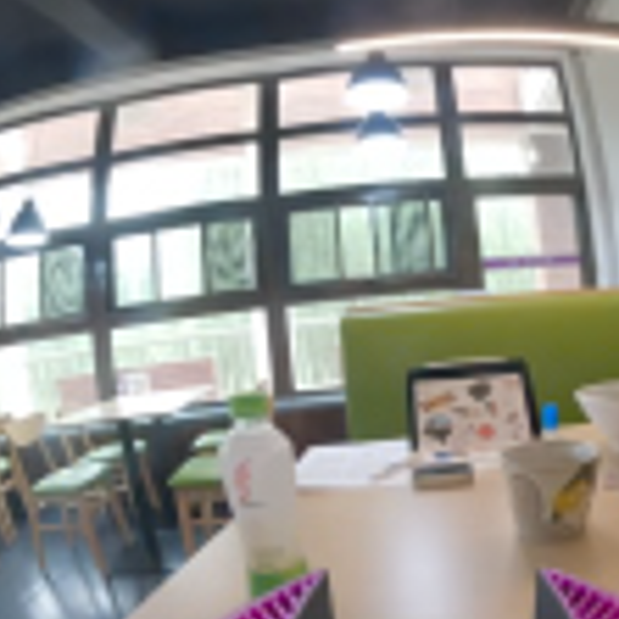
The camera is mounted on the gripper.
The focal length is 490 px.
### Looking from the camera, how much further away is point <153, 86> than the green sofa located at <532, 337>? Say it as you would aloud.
two hundred one centimetres

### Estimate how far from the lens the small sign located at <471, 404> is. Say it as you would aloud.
eighty-eight centimetres

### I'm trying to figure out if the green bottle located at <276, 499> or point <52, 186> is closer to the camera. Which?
the green bottle located at <276, 499>

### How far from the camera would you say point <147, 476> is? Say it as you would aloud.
two hundred seventy-eight centimetres

